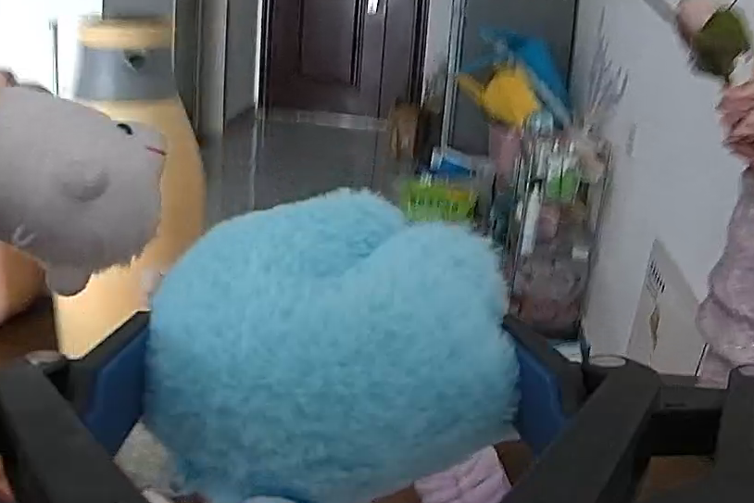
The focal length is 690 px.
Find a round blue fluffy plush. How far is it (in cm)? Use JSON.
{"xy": [333, 358], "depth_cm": 11.8}
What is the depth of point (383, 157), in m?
4.197
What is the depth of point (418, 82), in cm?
480.8
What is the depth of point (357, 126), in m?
4.857
